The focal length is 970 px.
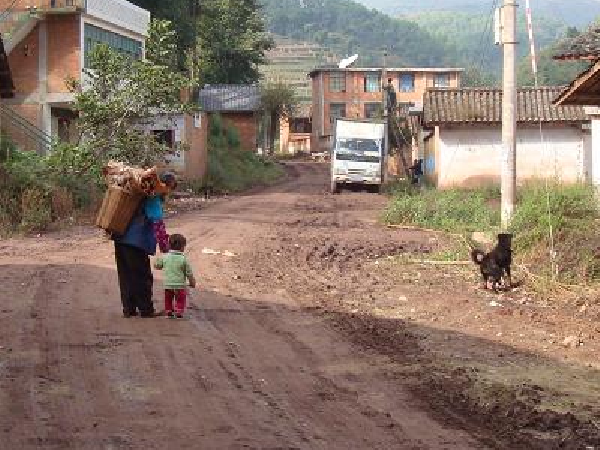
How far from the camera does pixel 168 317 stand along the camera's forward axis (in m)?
10.6

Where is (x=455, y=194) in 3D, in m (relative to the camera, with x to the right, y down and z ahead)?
(4.96, -0.99, 31.12)

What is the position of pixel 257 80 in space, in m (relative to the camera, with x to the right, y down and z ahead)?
(-3.02, -10.22, 68.08)

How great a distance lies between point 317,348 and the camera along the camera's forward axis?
954cm

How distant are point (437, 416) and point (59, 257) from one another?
33.6ft

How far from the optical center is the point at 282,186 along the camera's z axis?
46.3m

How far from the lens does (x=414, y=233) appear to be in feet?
76.6

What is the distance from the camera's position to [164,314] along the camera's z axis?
10.7 meters

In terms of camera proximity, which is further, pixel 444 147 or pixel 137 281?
pixel 444 147

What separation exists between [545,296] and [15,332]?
706 centimetres

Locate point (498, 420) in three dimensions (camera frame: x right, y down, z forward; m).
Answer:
(1.41, 1.38, 7.05)

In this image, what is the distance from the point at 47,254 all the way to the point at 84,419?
1044 centimetres

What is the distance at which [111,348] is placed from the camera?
350 inches

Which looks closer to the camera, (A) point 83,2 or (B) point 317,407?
(B) point 317,407

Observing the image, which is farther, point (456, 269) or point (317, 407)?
point (456, 269)

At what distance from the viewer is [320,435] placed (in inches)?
255

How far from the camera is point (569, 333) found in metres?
10.7

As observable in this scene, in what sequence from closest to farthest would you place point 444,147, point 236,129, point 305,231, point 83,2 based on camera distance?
point 305,231 < point 83,2 < point 444,147 < point 236,129

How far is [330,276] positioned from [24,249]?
5682 millimetres

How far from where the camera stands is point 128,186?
10.2 meters

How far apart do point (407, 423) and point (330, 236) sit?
15372mm

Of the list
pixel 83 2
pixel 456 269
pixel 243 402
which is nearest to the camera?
pixel 243 402

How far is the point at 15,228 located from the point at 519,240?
10772mm
